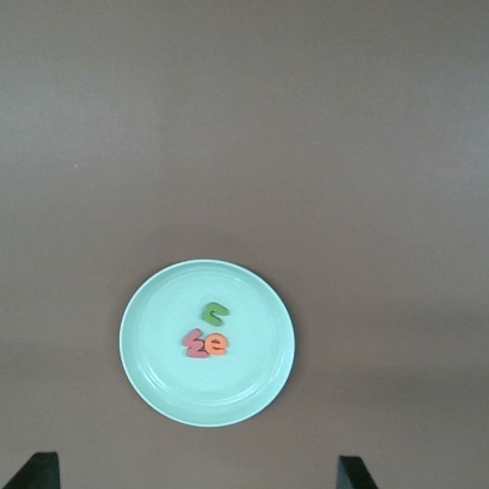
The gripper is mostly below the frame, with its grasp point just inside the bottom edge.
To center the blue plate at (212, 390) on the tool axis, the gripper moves 0.010 m to the left and 0.102 m down.
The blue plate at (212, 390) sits 0.406 m from the gripper's fingertips.
